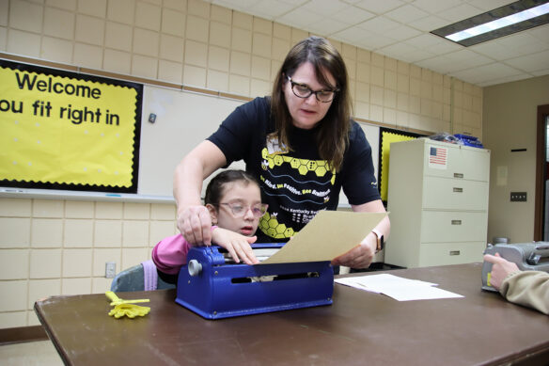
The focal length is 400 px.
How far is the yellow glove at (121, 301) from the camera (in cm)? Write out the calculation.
Edges: (104, 293), (148, 302)
True span ~ 10.0 cm
Span in pixels = sqrt((148 - 104)**2 + (302 - 293)**2) = 45 px
Depth = focal length * true span / span in pixels = 400 * 10.0 / 45 = 88.9 cm
